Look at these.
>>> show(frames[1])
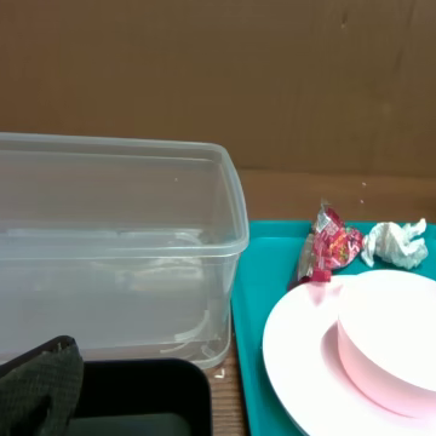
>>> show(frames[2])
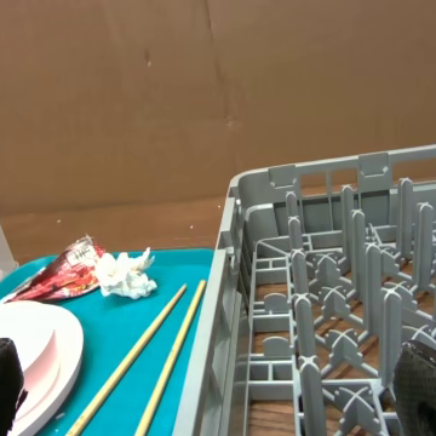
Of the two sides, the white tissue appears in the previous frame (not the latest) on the right.
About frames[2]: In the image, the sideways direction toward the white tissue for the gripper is left.
